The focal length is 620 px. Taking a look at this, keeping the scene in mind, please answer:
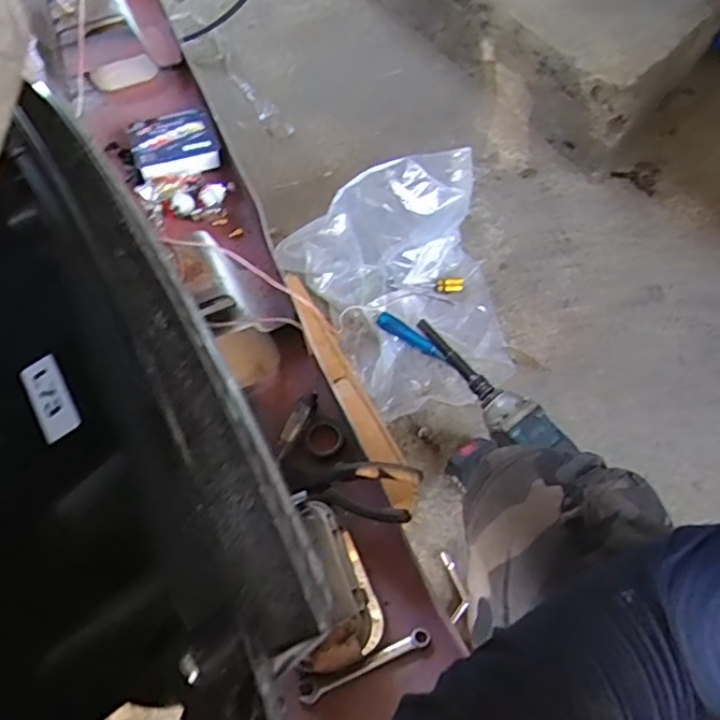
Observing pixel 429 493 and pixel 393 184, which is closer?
pixel 429 493

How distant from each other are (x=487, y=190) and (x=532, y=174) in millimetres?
106

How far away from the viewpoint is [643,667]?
0.329 metres

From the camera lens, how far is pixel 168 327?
0.507 ft

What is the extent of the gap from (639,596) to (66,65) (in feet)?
3.330

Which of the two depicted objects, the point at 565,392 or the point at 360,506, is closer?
the point at 360,506

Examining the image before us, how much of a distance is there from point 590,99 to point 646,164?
0.606 ft

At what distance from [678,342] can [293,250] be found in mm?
654

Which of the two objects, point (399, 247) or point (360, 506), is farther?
point (399, 247)

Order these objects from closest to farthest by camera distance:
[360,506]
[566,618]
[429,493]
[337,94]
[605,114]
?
[566,618], [360,506], [429,493], [605,114], [337,94]

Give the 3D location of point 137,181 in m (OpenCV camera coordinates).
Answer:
(-0.322, -0.258, 0.896)

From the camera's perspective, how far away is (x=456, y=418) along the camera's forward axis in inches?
37.86

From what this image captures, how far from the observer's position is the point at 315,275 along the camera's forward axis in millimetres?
1023

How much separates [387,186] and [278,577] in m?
0.940

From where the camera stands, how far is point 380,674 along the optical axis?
1.827ft

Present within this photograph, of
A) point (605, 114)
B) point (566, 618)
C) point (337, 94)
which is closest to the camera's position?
point (566, 618)

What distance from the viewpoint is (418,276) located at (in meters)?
1.051

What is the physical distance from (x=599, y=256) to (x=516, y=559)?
771 millimetres

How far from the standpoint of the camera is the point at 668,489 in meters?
0.904

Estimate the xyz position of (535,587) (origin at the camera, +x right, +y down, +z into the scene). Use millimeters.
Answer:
(131, 169, 462)

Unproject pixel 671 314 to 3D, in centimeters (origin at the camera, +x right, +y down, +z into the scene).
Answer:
(52.4, -7.7, 104.5)

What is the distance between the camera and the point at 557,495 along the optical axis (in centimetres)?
47.5

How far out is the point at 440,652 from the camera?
57.3cm
